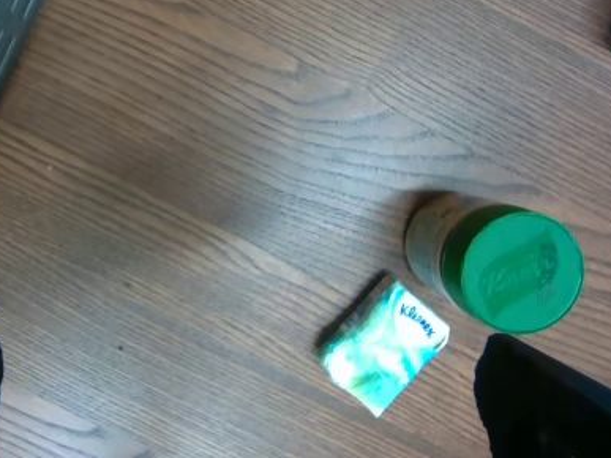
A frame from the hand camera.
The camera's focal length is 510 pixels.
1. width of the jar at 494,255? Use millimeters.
61
